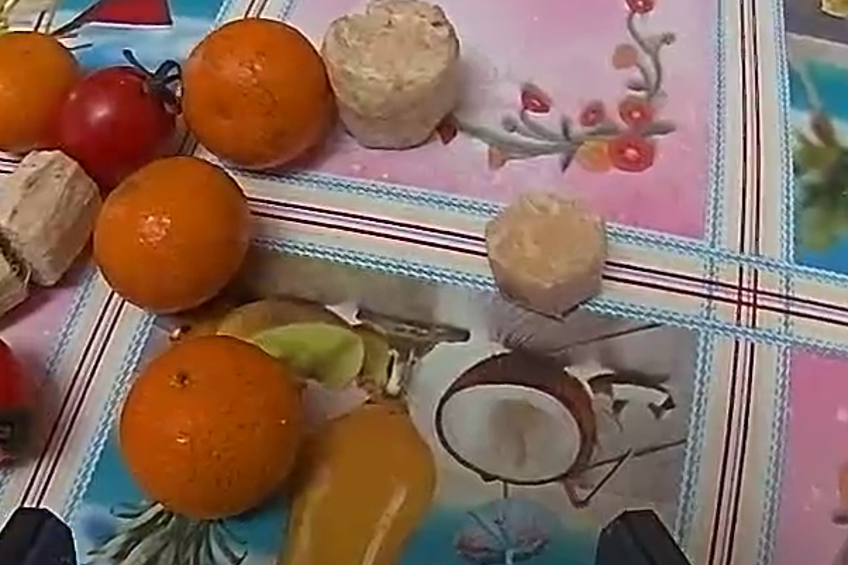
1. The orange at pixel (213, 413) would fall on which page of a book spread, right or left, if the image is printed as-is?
left
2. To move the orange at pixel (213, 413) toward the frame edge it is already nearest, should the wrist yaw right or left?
right
